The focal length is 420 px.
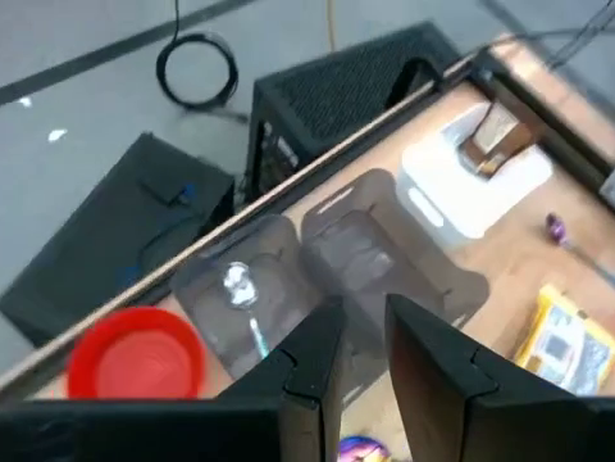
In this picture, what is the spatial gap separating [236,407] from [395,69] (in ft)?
3.758

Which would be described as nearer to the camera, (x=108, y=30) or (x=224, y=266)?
(x=224, y=266)

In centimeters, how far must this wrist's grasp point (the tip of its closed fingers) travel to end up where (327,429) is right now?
4.9

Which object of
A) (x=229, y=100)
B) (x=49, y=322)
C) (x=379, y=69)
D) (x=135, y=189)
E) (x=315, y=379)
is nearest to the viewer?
(x=315, y=379)

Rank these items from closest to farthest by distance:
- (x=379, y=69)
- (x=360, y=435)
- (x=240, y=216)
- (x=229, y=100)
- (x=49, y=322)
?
(x=360, y=435), (x=240, y=216), (x=49, y=322), (x=379, y=69), (x=229, y=100)

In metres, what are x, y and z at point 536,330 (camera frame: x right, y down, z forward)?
(0.282, 0.122, 0.496)

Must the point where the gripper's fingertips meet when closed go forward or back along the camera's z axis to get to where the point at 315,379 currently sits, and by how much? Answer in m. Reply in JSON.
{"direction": "back", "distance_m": 0.046}

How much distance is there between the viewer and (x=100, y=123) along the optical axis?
1.494 meters

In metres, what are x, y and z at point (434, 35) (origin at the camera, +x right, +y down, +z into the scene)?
(0.361, -0.552, 1.158)

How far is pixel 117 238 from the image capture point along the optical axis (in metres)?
0.837

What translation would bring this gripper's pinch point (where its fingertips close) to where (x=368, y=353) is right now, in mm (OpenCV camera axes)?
(55, 119, 359)

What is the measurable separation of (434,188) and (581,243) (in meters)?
0.293

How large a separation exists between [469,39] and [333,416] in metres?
2.443

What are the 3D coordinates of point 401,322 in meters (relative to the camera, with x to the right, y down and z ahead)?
(0.020, 0.020, 0.088)

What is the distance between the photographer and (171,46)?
1386 mm

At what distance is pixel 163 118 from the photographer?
1553 millimetres

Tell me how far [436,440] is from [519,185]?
22.87 inches

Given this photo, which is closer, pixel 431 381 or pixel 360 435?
pixel 431 381

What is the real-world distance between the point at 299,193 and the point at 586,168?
1.578ft

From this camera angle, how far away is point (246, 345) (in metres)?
0.451

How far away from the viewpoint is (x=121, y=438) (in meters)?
0.036

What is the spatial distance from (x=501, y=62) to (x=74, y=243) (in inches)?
33.60

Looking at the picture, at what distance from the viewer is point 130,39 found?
1.676 meters

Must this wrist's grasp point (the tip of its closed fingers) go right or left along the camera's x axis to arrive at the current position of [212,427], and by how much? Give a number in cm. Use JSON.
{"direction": "left", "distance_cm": 2.3}

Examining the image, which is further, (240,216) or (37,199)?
(37,199)

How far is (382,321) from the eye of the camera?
19.39 inches

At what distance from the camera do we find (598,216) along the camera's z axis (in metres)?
0.635
